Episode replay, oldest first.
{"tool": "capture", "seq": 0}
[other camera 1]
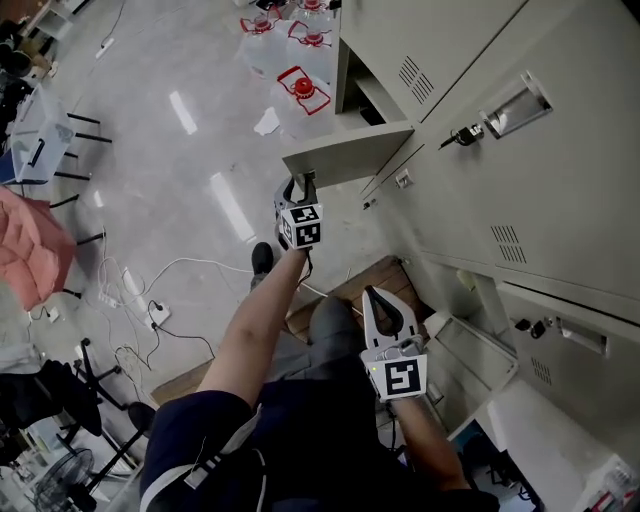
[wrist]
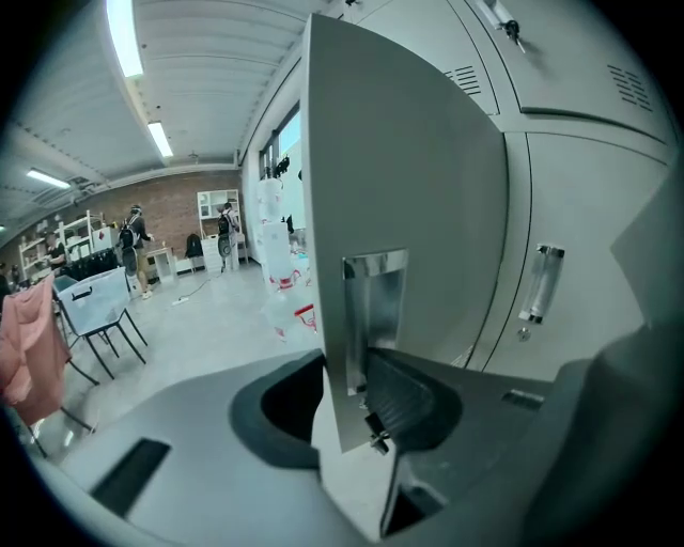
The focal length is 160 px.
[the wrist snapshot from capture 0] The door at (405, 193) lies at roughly 9 cm from the camera.
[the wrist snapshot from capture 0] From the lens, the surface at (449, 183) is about 10 cm away.
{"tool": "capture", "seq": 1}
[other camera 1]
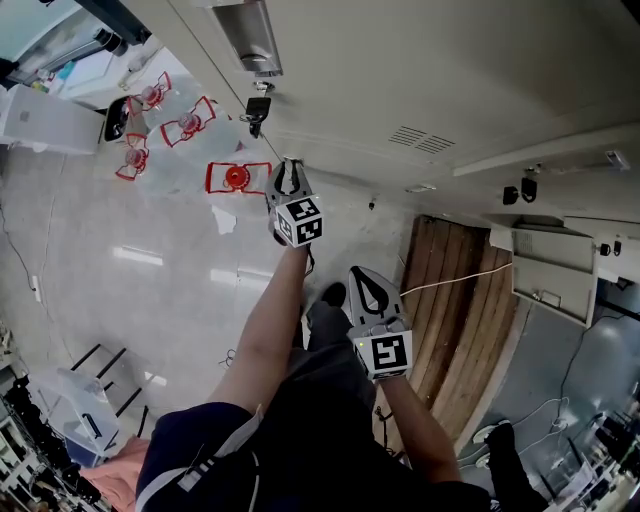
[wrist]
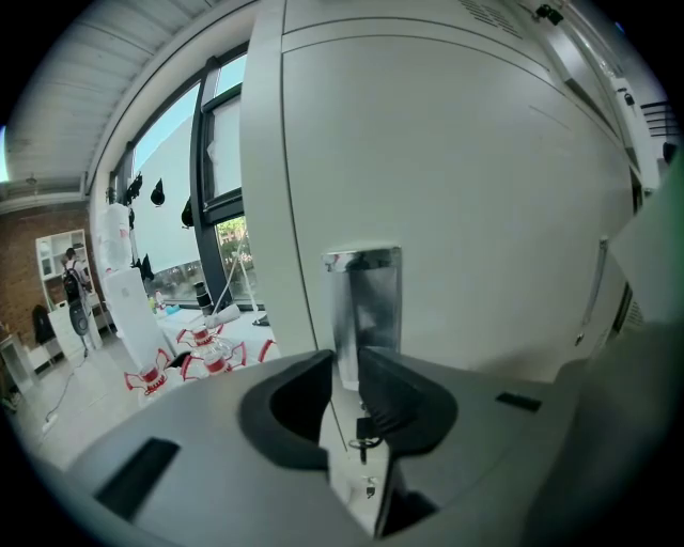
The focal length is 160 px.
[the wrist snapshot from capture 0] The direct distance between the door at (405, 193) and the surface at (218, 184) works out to 487 cm.
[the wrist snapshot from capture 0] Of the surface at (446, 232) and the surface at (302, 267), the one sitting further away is the surface at (302, 267).
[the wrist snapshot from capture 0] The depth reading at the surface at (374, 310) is 10 cm.
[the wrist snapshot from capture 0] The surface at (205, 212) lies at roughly 303 cm from the camera.
